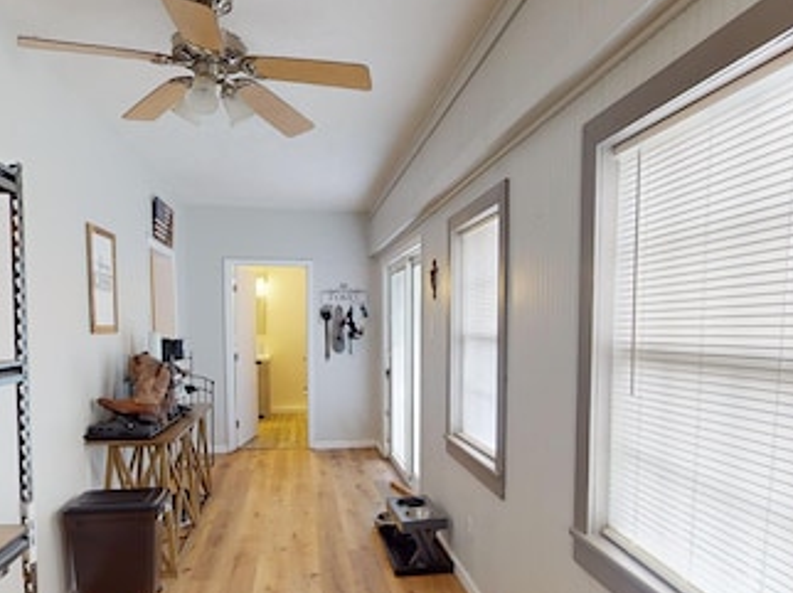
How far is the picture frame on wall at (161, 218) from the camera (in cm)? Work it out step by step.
Opposite edges: (162, 198), (163, 245)
Actual size ≈ 38.4 cm
Size in pixels = √((163 - 162)² + (245 - 198)²) = 47 px
Focal length ≈ 580 px
Distance = focal length · actual size / size in pixels = 580 · 38.4 / 47 = 473.9 cm
